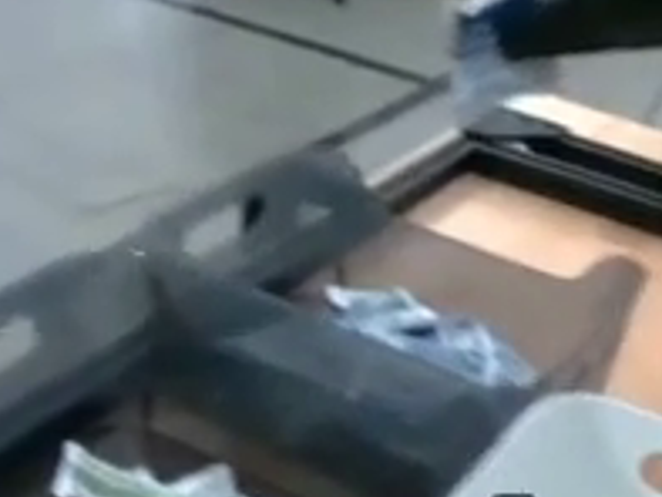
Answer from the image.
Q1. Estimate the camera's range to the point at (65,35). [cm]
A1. Approximately 360 cm.

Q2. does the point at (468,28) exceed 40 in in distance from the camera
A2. No.

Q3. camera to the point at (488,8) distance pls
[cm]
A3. Approximately 40 cm.

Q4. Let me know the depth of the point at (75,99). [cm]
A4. Approximately 320 cm.

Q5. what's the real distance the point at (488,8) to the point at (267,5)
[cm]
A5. Approximately 373 cm.

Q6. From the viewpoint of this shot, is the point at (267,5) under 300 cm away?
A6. No.

